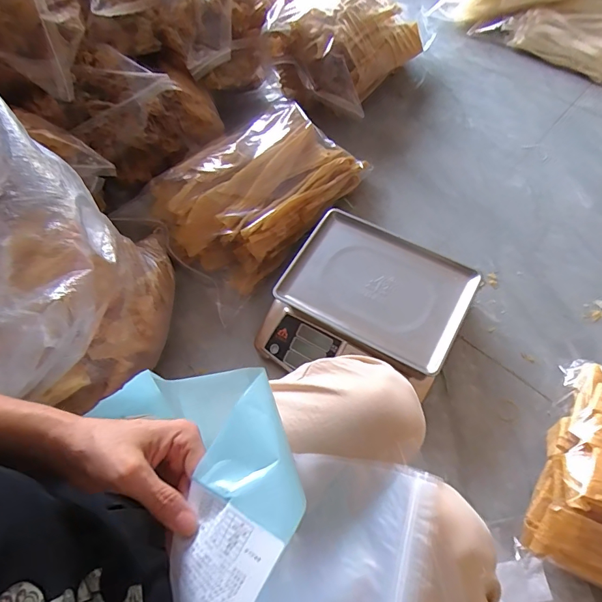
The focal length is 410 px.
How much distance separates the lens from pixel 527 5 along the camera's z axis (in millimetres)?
1101

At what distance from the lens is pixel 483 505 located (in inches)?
27.43

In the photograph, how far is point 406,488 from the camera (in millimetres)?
349

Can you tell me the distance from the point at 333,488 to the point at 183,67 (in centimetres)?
98.5

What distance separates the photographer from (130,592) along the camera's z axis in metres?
0.312

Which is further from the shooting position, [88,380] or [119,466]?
[88,380]

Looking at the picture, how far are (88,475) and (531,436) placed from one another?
28.74 inches

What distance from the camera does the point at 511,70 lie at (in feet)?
3.753

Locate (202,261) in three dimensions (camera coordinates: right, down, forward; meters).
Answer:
(-0.212, -0.085, 0.891)

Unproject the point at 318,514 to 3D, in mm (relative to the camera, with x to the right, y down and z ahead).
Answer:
(16, 188, 362)

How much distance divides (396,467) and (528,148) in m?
0.962

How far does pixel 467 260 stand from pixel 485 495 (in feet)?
1.550

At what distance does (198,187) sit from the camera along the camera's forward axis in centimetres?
83.9

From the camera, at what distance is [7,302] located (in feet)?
1.468

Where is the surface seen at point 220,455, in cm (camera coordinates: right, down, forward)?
(-5.6, 10.8, 28.8)

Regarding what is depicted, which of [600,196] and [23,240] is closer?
[23,240]

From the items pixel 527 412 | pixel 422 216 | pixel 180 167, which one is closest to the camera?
pixel 527 412

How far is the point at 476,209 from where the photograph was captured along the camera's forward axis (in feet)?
3.096

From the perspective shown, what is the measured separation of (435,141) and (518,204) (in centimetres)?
25.2

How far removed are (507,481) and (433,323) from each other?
11.69 inches

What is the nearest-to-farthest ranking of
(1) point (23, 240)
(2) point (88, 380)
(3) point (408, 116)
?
1. (1) point (23, 240)
2. (2) point (88, 380)
3. (3) point (408, 116)

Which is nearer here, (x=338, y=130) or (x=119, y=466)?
(x=119, y=466)

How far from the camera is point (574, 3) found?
3.501 feet
